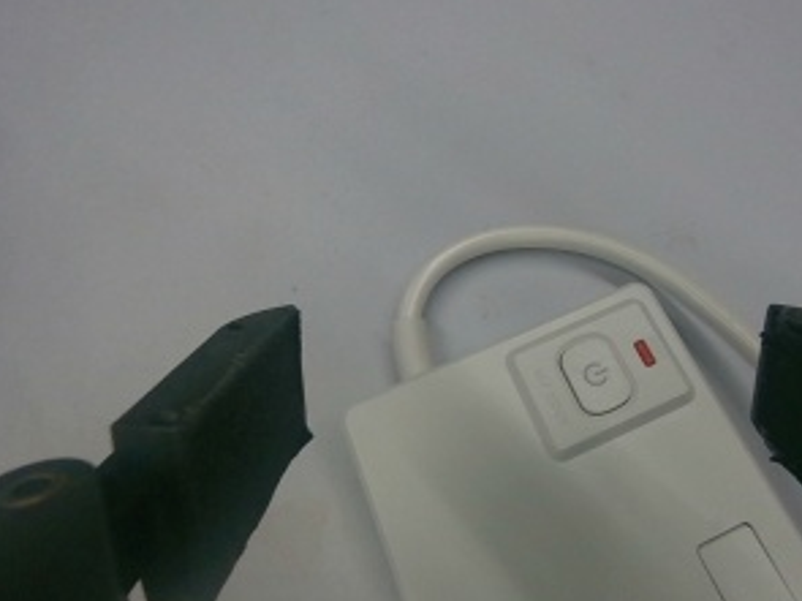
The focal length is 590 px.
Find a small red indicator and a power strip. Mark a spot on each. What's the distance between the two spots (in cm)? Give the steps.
Small red indicator: at (642, 344), depth ≈ 14.4 cm
Power strip: at (577, 509), depth ≈ 13.2 cm
Gap across the image ≈ 4.0 cm
Depth gap = 14.4 - 13.2 = 1.2 cm
Total distance = √(gap across the image² + depth gap²) = √(4.0² + 1.2²) = 4.2 cm
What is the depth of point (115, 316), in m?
0.184
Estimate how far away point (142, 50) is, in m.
0.228
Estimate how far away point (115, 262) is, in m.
0.192
